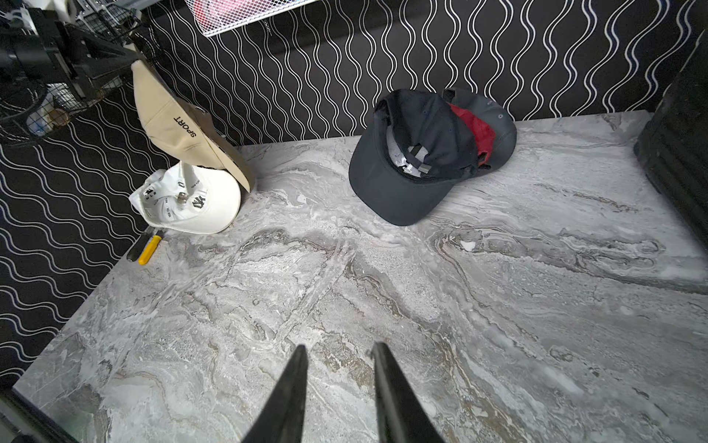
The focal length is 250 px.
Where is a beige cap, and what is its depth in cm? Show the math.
Location: (178, 126)
Endpoints: (169, 154), (203, 112)
Span in the image = √((203 - 169)² + (154 - 112)²) = 54 px
Real span ≈ 10.0 cm
Depth = focal length × real span / span in the image = 250 × 10.0 / 54 = 46.3 cm
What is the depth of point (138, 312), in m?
0.514
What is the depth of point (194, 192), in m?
0.655
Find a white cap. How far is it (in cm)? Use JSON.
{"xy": [188, 199], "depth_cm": 65.5}
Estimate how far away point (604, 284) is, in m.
0.315
